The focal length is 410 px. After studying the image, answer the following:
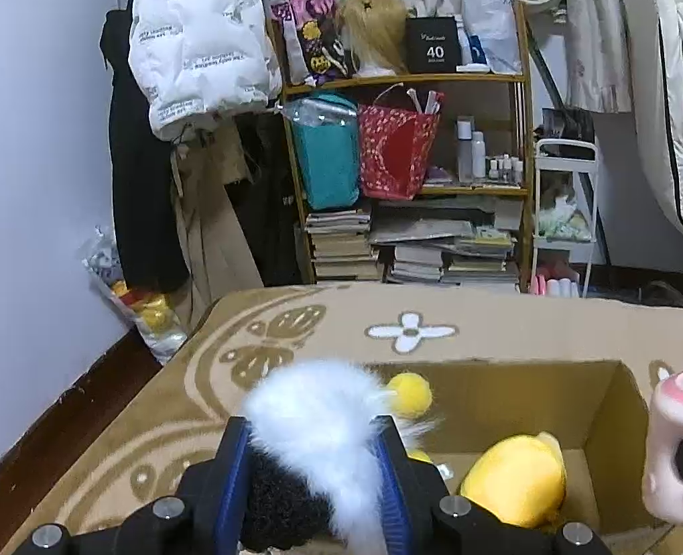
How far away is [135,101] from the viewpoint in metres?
0.928

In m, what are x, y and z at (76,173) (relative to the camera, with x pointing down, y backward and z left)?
(-0.332, -1.023, 0.777)

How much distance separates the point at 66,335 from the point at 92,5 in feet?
3.645

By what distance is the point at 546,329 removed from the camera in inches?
19.97

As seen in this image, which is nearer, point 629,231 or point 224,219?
point 224,219

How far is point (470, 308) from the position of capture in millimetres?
574

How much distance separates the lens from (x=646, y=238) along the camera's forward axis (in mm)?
1260

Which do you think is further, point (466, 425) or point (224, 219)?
point (224, 219)

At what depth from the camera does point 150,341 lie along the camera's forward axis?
3.997 ft

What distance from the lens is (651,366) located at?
40.7 cm

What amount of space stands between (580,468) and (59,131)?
4.463 feet

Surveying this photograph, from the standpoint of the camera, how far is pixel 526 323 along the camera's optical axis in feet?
1.726

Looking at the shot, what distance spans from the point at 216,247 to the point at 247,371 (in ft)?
2.530

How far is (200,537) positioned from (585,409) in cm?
33.4

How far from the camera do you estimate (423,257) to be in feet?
4.112

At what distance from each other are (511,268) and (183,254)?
1001 mm

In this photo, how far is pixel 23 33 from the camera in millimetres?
765

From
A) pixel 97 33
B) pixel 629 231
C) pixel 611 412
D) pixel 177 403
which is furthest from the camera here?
pixel 629 231

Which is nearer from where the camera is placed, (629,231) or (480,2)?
(480,2)

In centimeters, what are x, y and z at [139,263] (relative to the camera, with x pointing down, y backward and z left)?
(-5.1, -106.8, 56.4)

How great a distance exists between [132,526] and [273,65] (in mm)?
1108

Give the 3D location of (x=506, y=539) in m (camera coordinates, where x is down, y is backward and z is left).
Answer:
(0.048, -0.062, -0.033)

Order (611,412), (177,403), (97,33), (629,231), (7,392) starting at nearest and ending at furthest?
(611,412) → (177,403) → (7,392) → (97,33) → (629,231)
